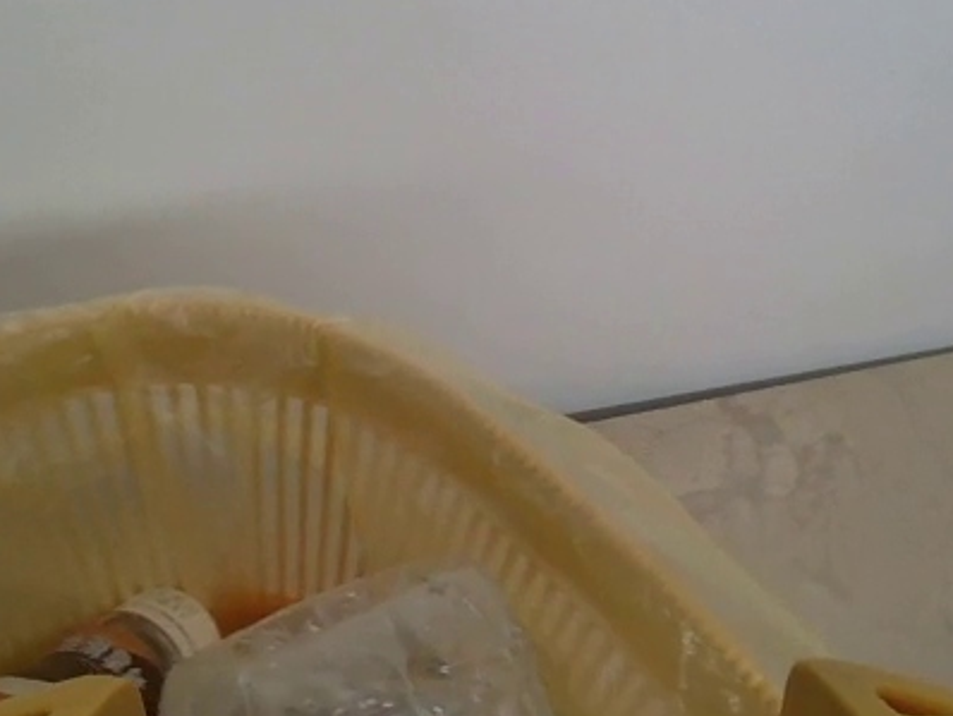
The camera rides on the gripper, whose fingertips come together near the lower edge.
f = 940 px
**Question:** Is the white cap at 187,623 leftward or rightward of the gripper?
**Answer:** left

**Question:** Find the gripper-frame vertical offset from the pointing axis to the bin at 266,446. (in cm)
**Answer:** down: 3.9

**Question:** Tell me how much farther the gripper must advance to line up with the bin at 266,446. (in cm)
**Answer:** 11.6

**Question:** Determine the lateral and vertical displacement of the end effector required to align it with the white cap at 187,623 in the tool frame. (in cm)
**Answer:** left: 7.0, down: 9.5

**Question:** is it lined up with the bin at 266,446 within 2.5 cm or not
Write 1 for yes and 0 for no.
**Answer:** 0

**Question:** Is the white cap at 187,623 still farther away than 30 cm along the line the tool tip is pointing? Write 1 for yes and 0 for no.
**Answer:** 0

